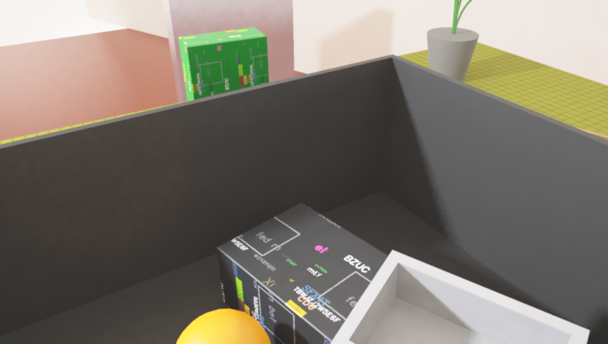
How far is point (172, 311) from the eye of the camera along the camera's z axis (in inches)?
17.83

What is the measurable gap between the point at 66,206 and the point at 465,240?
1.224ft

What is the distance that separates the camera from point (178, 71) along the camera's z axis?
6.194 ft

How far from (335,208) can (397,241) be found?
0.284ft

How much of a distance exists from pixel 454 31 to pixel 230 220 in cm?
60.0

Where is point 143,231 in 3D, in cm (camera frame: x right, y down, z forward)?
(-14.6, 5.4, 46.2)

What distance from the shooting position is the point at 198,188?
1.550ft

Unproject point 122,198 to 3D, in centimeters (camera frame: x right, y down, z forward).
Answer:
(-15.6, 2.3, 43.6)

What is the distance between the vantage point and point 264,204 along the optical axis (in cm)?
52.5

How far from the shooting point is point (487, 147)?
17.90 inches

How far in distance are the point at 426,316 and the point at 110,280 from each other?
28.7 cm

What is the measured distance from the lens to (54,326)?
44.0 centimetres

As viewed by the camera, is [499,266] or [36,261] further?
[499,266]

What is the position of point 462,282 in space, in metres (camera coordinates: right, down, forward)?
(0.101, 0.070, 0.322)

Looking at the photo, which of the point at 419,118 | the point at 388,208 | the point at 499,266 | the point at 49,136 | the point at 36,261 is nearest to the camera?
the point at 49,136

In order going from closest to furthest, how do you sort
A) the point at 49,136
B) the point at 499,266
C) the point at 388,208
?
the point at 49,136
the point at 499,266
the point at 388,208

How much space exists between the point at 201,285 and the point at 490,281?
273 mm

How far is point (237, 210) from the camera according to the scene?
509 millimetres

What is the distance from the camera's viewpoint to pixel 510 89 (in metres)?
0.895

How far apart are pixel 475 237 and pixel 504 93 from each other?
466mm

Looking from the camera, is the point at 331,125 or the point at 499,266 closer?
the point at 499,266

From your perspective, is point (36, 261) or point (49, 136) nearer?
point (49, 136)

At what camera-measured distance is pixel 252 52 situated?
1.848 feet
